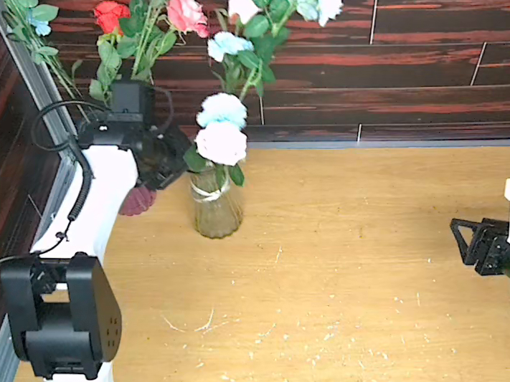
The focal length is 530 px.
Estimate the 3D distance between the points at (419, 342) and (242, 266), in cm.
35.6
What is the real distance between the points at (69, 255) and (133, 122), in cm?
25.7
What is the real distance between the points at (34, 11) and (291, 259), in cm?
62.5
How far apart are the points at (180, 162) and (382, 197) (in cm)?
47.0
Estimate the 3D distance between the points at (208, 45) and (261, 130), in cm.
39.3
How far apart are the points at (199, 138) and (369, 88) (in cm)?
52.0
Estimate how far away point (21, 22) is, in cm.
86.6
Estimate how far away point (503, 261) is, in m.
0.729
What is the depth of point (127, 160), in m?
0.644
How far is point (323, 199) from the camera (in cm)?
112.4
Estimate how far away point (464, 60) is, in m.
1.066
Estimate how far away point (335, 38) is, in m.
1.016
